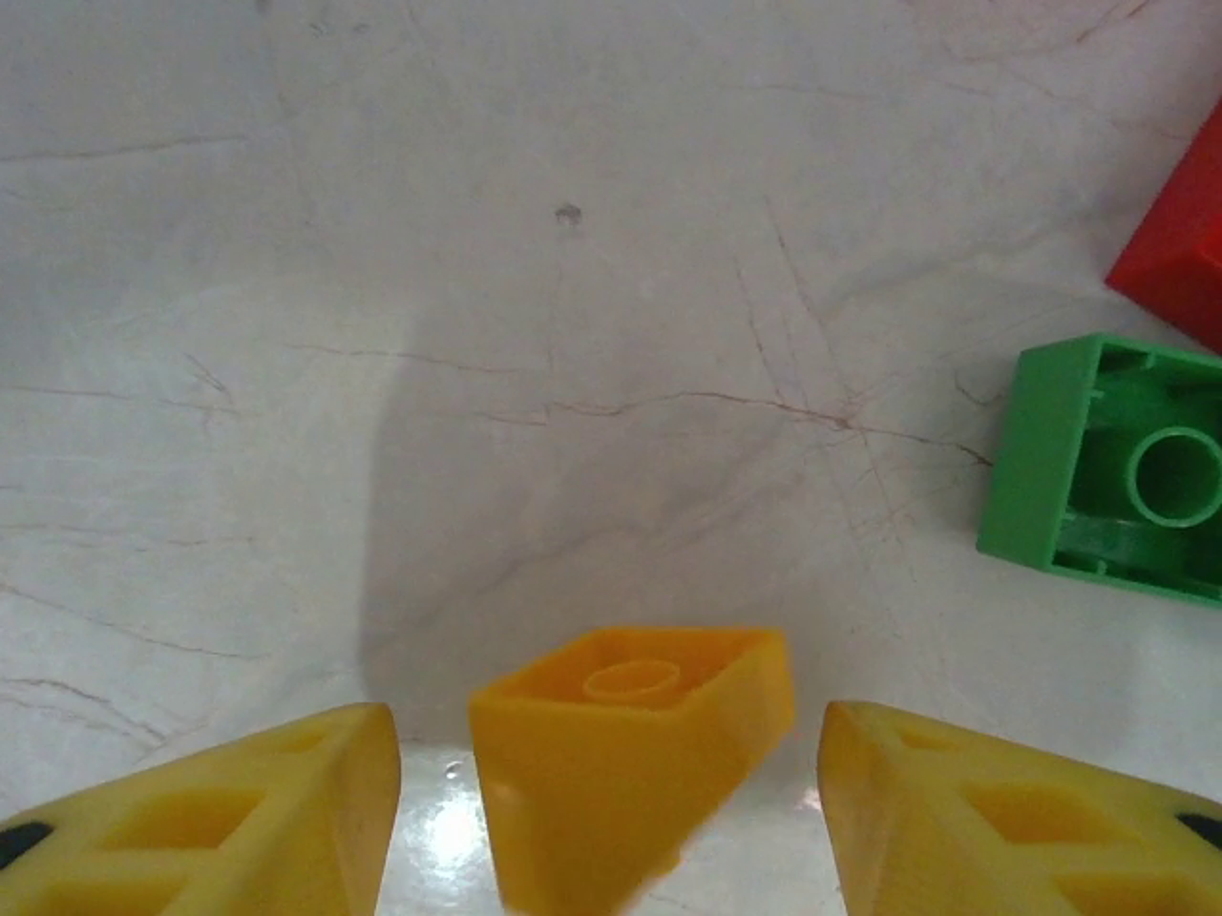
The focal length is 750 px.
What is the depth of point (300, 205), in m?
0.12
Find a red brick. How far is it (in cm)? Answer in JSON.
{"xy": [1184, 239], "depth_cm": 10.3}
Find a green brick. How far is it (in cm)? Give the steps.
Position in the image: (1117, 468)
Opposite edges: (1097, 580), (1144, 344)
Size in pixels = sqrt((1144 - 1097)^2 + (580 - 344)^2) = 241 px
Actual size ≈ 3.1 cm
Depth = focal length * actual size / size in pixels = 750 * 3.1 / 241 = 9.6 cm
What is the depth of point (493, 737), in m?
0.09
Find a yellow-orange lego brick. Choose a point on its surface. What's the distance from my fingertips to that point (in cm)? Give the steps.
Where the fingertips would meet: pixel (606, 744), depth ≈ 9.3 cm
Yellow-orange lego brick: pixel (631, 754), depth ≈ 8.4 cm
Ahead = object depth - fingertip depth = 8.4 - 9.3 = -0.9 cm
Right of the fingertips ≈ 0.3 cm
Down from the fingertips ≈ -0.2 cm
Straight-line distance = sqrt(ahead^2 + right^2 + down^2) = sqrt((-0.9)^2 + 0.3^2 + (-0.2)^2) = 1.0 cm
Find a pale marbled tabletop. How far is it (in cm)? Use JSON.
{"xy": [478, 287], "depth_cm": 11.9}
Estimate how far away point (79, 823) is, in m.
0.06
